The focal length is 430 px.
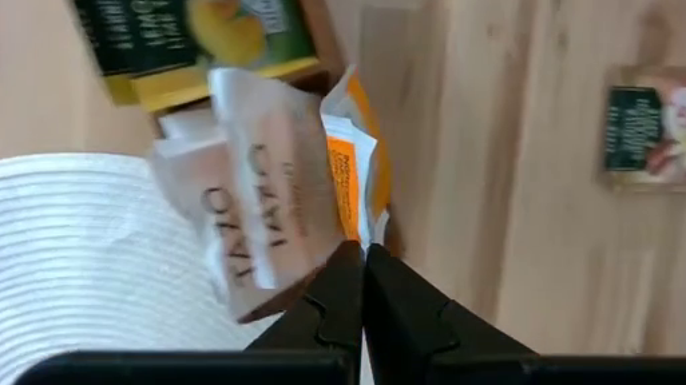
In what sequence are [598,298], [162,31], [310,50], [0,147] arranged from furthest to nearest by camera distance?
[598,298], [0,147], [310,50], [162,31]

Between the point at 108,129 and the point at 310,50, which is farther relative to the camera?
the point at 108,129

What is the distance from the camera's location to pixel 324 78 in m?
0.179

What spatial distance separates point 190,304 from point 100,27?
145mm

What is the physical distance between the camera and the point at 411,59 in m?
0.218

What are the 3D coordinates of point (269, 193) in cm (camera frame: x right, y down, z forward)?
(-2.3, 0.0, 13.3)

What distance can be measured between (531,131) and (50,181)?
0.248m

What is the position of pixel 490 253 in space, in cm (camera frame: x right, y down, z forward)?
(8.0, 3.3, 23.8)

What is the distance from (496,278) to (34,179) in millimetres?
248

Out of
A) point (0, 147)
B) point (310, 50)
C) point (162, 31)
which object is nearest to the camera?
point (162, 31)

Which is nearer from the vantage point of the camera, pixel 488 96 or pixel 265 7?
pixel 265 7

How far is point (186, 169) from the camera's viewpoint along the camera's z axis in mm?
130

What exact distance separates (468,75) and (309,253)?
0.447ft

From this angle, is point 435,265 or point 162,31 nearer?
point 162,31

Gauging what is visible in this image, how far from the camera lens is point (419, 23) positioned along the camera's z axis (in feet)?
0.705

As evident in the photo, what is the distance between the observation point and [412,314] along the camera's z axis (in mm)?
70

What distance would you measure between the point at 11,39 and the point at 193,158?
14.9 centimetres

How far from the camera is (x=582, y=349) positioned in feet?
0.828

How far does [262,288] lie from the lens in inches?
5.35

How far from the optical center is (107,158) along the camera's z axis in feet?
0.696

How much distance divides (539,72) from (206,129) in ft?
0.568

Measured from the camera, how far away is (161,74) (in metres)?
0.143

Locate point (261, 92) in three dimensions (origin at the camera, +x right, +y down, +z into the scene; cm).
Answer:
(-2.5, -3.0, 13.1)
